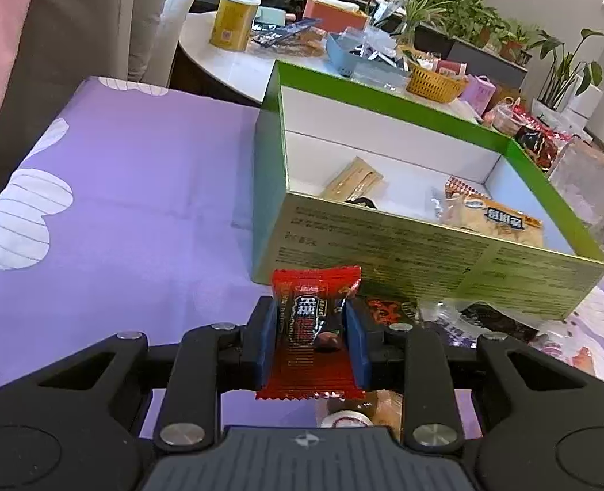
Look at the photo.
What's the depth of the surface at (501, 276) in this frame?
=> 27.6 centimetres
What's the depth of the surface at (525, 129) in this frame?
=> 101.1 centimetres
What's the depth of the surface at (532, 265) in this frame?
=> 27.3 centimetres
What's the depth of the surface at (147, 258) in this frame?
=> 24.4 centimetres
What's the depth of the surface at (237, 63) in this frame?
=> 79.7 centimetres
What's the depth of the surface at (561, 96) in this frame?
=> 270.0 centimetres
